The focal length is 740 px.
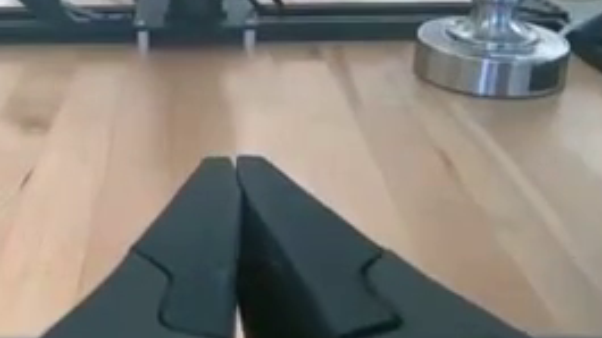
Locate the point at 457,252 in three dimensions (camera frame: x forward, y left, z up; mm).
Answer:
(445, -85, -45)

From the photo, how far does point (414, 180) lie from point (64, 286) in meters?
0.243

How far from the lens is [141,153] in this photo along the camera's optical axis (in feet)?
1.732

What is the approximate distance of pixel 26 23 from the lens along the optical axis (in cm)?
73.0

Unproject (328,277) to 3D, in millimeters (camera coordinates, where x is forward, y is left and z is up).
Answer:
(73, -2, -10)

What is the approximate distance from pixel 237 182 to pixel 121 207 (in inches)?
14.90

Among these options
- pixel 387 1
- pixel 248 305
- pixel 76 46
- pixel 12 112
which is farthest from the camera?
pixel 387 1

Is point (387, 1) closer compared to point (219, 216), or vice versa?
point (219, 216)

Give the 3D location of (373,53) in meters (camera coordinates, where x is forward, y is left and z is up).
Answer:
(0.747, -0.069, 0.115)

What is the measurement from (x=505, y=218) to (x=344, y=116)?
0.551ft

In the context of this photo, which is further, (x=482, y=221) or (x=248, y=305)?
(x=482, y=221)

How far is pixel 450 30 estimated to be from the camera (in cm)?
69.2

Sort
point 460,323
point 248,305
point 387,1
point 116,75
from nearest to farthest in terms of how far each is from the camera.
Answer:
point 460,323, point 248,305, point 116,75, point 387,1

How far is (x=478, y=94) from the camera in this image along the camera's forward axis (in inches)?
25.81

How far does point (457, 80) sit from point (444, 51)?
28 millimetres

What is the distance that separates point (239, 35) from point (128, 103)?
0.621 feet

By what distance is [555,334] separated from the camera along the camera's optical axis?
38.8 centimetres

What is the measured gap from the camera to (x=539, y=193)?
0.511m

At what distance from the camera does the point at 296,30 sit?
77.2cm

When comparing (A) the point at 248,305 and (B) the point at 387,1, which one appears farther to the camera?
(B) the point at 387,1

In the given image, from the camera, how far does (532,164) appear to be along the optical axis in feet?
1.793

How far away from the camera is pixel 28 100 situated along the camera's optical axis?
1.973 feet
